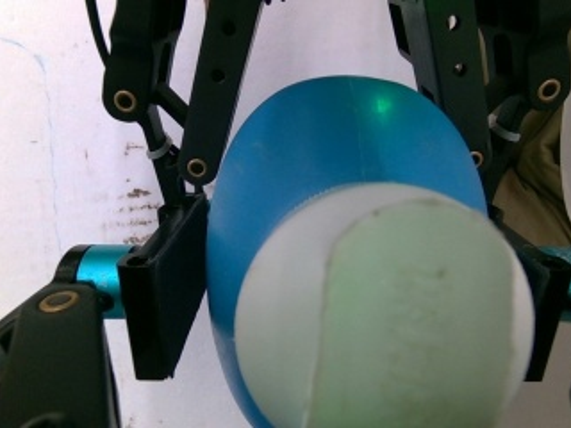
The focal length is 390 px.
[request] Which is more close to camera, pixel column 541, row 225 or pixel column 350, row 27?
[reply] Closer: pixel column 350, row 27
[request] Tell me: the white cap at column 386, row 309 or pixel column 218, row 377, which is nearer the camera?
[reply] the white cap at column 386, row 309
[request] Say the depth of pixel column 47, row 109. Answer in centimeters. Round it.
[reply] The depth is 28 centimeters.
